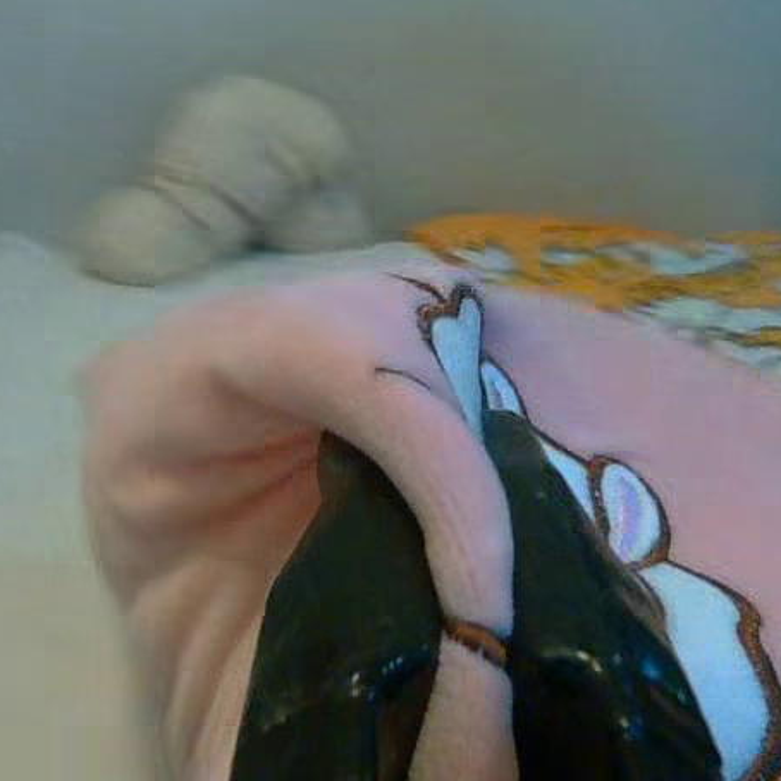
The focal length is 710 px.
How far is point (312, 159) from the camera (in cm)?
104.2
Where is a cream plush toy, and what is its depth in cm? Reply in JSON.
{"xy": [250, 169], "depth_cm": 100.2}
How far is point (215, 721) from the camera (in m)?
0.11
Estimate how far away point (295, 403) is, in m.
0.08
